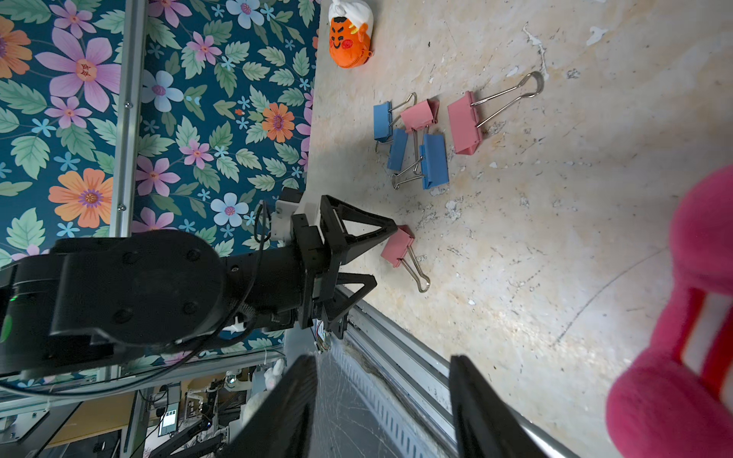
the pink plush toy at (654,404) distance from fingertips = 0.10 metres
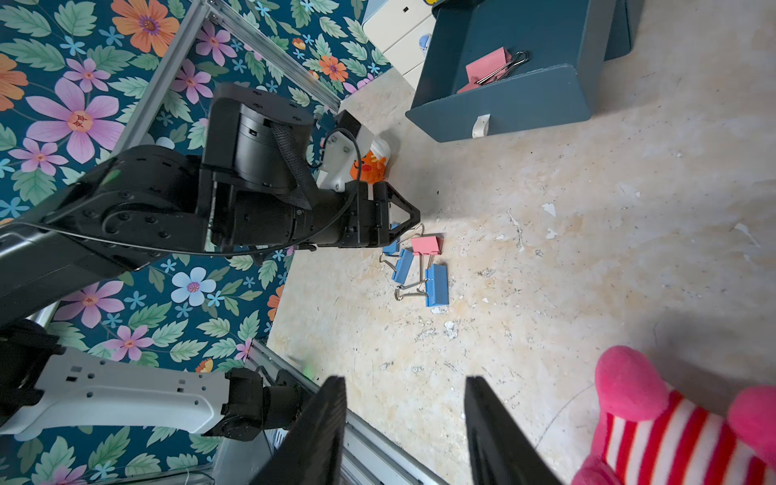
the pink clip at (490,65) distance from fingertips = 0.34 metres
